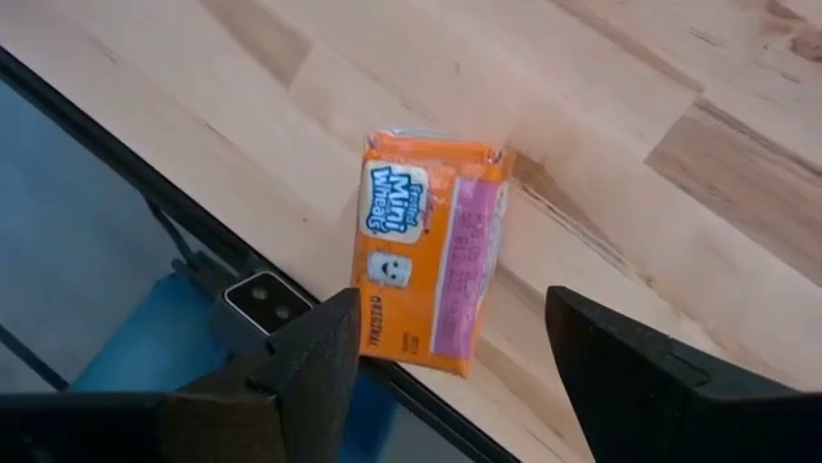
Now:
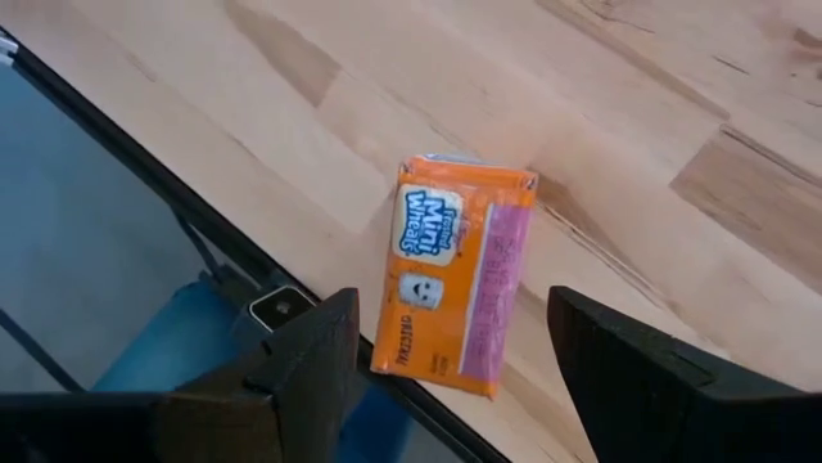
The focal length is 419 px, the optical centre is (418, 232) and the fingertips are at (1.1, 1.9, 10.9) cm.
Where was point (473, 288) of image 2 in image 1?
[442, 265]
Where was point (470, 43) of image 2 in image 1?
[444, 18]
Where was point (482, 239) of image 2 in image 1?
[449, 215]
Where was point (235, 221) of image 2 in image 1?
[209, 207]
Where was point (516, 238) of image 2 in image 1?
[485, 213]
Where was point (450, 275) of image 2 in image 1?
[418, 253]
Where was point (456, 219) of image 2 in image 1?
[423, 195]
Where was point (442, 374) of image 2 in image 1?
[414, 353]
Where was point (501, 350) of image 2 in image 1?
[473, 327]
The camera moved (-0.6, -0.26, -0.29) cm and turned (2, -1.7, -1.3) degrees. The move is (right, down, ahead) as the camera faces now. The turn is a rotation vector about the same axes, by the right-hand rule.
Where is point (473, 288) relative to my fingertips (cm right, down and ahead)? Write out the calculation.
In image 1: (442, 265)
Lens distortion: small
Without the rotation = (442, 265) rotated by (-2, 1.7, 1.3) degrees = (454, 281)
Disparity in x = 454 - 473 = -19 px
Pixels from centre = 454 - 418 = 36 px
Depth = (focal length * move right - pixels from centre * move ahead) / disparity = (419 * (-0.6) - 36 * (-0.29)) / (-19) = (-251.4 - (-10.44)) / (-19) = -240.96 / (-19) = 12.7 cm
Right of the camera = (x - centre x) * depth / focal length = (473 - 418) * 12.7 / 419 = 1.7 cm
Down from the camera = (y - centre y) * depth / focal length = (288 - 232) * 12.7 / 419 = 1.7 cm
Offset = (right, down, depth) - fingertips = (1.7, 1.7, 12.7) - (1.1, 1.9, 10.9) = (0.6, -0.2, 1.8) cm
Between the fingers? no
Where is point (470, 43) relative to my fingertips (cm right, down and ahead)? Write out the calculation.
In image 1: (444, 18)
Lens distortion: small
Without the rotation = (444, 18) rotated by (-2, 1.7, 1.3) degrees = (461, 36)
Disparity in x = 461 - 470 = -9 px, too small to triangulate
Depth ~ 23.1 cm
Right of the camera = (x - centre x) * depth / focal length = (470 - 418) * 23.1 / 419 = 2.9 cm
Down from the camera = (y - centre y) * depth / focal length = (43 - 232) * 23.1 / 419 = -10.4 cm
Offset = (right, down, depth) - fingertips = (2.9, -10.4, 23.1) - (1.1, 1.9, 10.9) = (1.8, -12.3, 12.2) cm
Between the fingers? no
